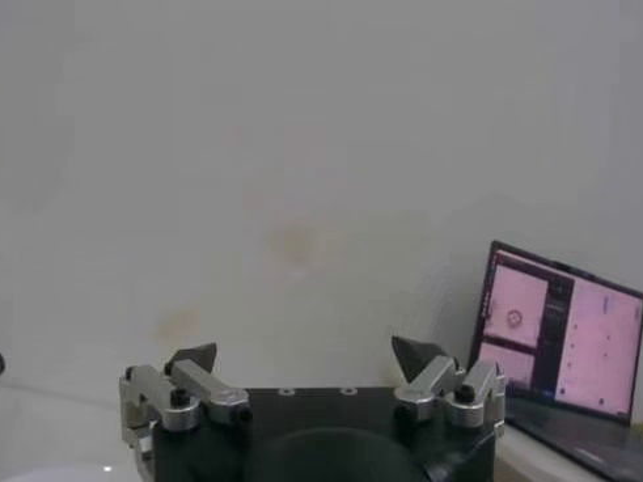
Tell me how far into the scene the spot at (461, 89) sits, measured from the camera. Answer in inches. 31.3 in
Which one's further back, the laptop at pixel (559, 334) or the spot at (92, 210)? The laptop at pixel (559, 334)
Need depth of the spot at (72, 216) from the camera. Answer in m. 0.611 m
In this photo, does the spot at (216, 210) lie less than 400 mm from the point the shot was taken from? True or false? False
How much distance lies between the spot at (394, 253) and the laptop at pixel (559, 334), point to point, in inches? 12.2 in
